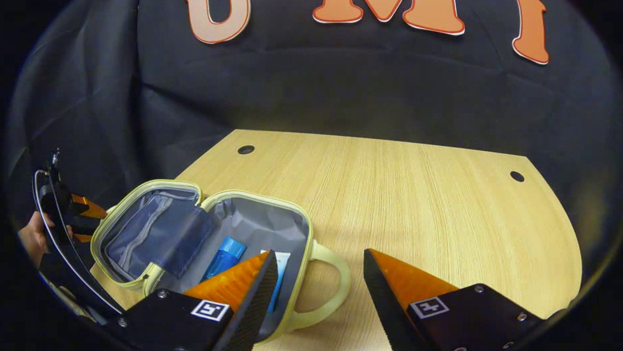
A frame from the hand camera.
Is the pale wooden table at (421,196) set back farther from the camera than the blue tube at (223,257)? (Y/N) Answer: Y.
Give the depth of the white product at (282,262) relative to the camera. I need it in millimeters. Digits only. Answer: 328
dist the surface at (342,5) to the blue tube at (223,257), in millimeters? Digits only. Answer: 628
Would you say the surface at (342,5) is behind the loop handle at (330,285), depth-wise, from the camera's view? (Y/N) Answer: Y.
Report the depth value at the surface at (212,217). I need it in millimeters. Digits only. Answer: 364
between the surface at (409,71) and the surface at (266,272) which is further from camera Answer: surface at (409,71)
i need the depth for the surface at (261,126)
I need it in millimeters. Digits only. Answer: 697
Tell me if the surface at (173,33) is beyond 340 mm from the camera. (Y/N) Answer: Y.
